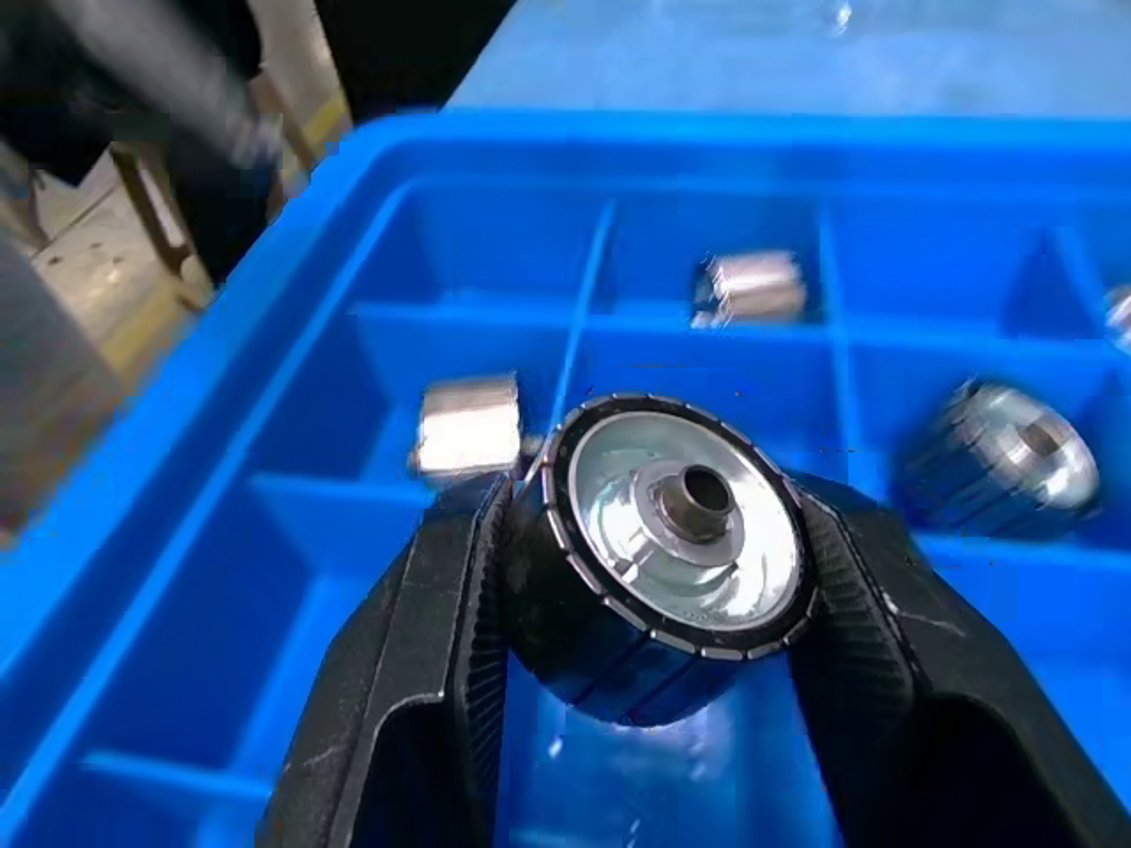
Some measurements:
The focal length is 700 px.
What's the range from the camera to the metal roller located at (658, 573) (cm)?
7.4 cm
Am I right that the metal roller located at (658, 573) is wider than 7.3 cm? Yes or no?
no
